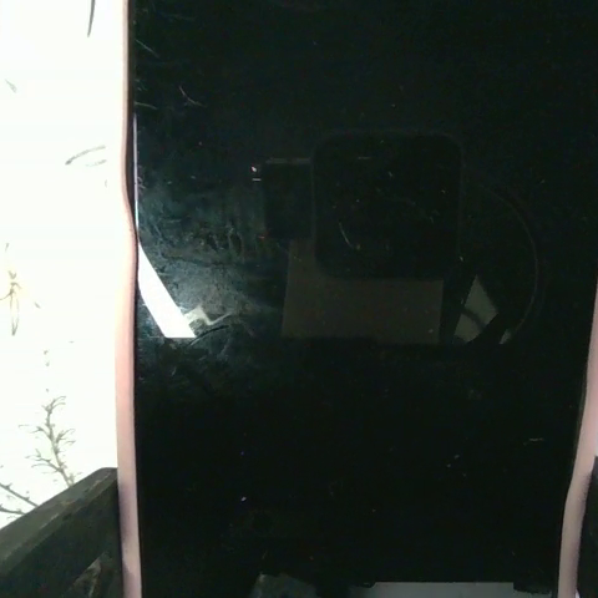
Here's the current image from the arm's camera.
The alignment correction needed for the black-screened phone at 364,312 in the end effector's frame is 0 cm to the right and 3 cm up.
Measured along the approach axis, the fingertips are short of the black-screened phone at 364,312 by 1 cm.
